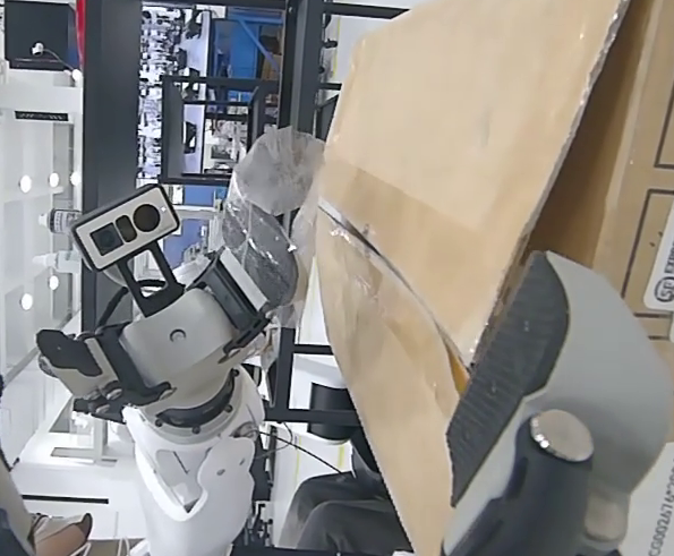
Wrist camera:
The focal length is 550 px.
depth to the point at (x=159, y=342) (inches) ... 11.3
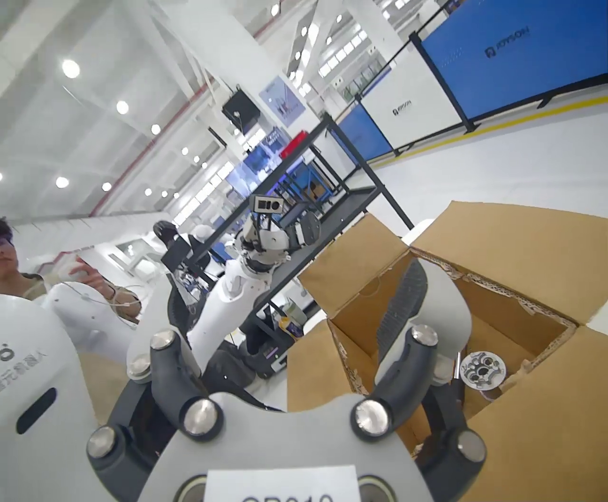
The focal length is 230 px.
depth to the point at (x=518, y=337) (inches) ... 12.4
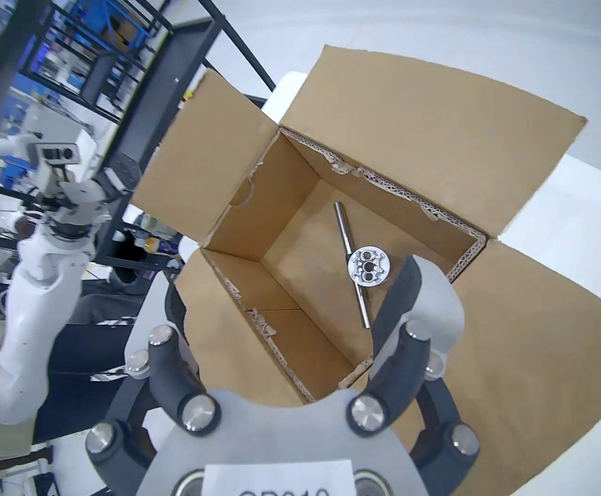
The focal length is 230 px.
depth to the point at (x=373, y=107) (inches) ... 10.0
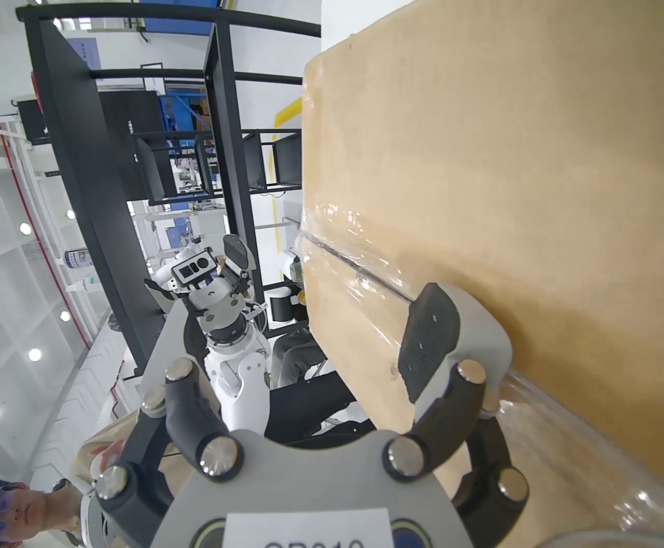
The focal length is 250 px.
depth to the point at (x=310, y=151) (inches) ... 7.3
